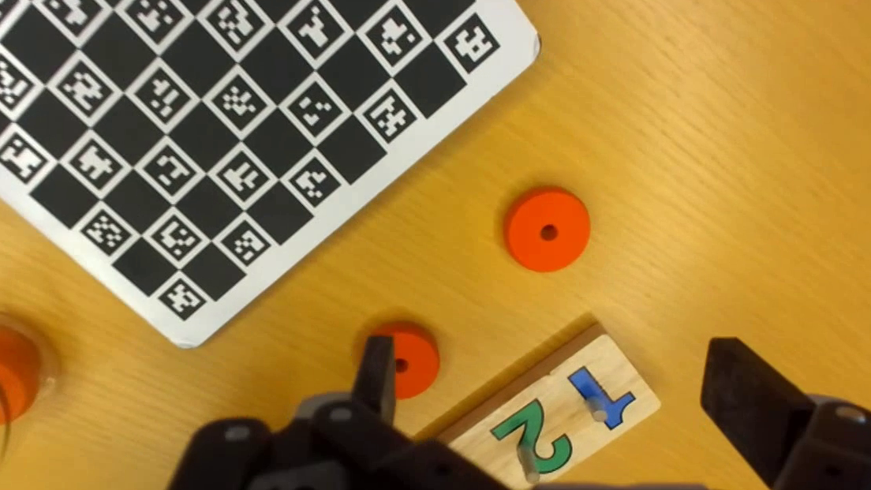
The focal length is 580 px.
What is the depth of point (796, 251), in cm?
26.9
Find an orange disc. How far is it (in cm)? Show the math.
Location: (547, 227)
Edge pixels: (505, 230), (589, 230)
Span in the image = 589 - 505 = 84 px
Actual span ≈ 3.6 cm
Distance = focal length · actual span / span in the image = 580 · 3.6 / 84 = 24.9 cm
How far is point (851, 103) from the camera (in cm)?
24.6
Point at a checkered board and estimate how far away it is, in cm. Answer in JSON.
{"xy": [185, 122], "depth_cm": 22.0}
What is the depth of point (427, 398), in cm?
28.6
